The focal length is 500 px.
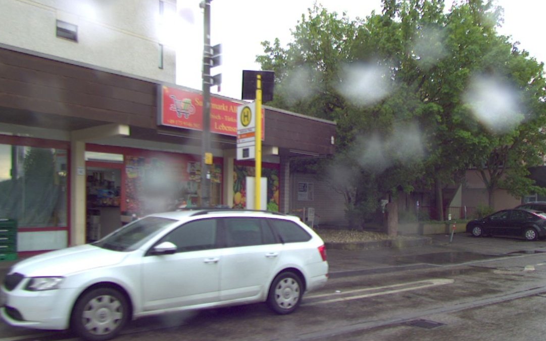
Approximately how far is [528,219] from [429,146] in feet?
22.0

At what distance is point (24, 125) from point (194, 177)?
509 cm

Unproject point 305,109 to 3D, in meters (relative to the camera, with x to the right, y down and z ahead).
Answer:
(1.20, -2.09, 18.44)

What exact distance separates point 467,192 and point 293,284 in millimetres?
33536

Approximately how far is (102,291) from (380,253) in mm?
10690

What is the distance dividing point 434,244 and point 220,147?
28.1 feet

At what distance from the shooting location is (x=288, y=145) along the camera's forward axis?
50.8 ft

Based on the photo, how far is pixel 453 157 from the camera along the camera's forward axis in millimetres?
23423

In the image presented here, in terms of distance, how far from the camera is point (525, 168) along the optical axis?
32.9 metres

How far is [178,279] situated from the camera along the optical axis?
620cm

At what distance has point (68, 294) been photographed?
547 cm

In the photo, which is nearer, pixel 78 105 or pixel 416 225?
pixel 78 105

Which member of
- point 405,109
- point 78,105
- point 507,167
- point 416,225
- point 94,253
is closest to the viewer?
point 94,253

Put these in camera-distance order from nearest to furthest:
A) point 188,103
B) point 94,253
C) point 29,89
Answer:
point 94,253, point 29,89, point 188,103

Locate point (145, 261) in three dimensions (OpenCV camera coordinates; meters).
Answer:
(-1.52, 1.05, 6.00)

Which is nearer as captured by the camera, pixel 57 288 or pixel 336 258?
pixel 57 288

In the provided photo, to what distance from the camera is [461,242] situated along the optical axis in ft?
65.4

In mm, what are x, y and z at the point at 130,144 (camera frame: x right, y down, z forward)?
(-3890, -659, 13962)

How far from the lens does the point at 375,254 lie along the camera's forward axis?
569 inches

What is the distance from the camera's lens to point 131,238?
6.09 metres

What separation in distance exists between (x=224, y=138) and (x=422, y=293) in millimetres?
6839

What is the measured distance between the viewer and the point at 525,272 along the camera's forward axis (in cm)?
1246

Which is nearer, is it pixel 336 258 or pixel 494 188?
pixel 336 258
